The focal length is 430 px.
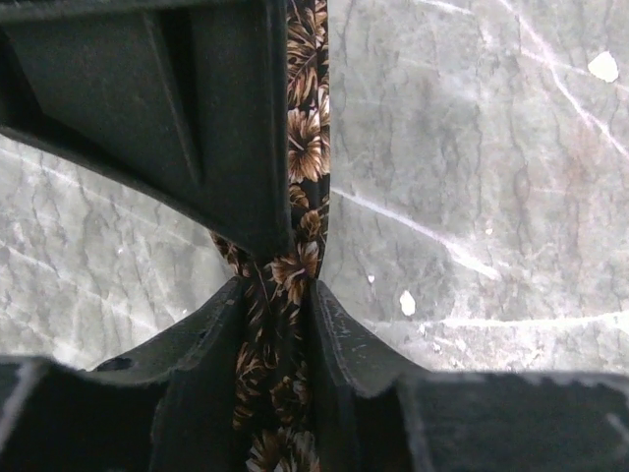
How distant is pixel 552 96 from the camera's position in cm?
15.1

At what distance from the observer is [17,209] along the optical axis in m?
0.16

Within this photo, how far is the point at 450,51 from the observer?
0.504 feet

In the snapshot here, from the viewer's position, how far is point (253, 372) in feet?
0.43

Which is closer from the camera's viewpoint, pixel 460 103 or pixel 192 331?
pixel 192 331

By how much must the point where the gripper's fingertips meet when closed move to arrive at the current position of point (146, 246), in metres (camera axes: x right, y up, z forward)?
(-0.051, 0.015, 0.009)

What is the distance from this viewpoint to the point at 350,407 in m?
0.05

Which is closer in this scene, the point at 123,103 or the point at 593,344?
the point at 123,103

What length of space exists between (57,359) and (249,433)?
0.09 metres

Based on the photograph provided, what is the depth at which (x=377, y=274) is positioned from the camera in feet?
0.50

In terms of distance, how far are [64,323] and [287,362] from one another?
9.3cm

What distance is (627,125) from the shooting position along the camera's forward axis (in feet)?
0.49

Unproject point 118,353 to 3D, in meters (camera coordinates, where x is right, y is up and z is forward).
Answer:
(-0.075, -0.045, 0.157)

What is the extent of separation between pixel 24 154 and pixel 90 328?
73 millimetres

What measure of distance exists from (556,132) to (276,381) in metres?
0.13

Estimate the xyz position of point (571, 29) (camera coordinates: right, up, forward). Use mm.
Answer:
(90, 73, 152)

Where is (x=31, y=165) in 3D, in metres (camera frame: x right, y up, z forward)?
(-0.111, 0.028, 0.161)

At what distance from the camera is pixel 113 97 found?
92 mm

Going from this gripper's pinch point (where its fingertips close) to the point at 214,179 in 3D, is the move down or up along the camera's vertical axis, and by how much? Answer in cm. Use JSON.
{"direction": "up", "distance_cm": 3.3}

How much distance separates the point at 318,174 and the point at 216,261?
5.0 centimetres

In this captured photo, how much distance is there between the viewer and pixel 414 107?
154mm

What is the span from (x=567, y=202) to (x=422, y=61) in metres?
0.07

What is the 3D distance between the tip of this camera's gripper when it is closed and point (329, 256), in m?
0.02

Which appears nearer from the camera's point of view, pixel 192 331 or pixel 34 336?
pixel 192 331

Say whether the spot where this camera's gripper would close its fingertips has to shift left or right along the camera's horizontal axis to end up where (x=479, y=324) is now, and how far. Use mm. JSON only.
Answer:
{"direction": "right", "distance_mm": 70}
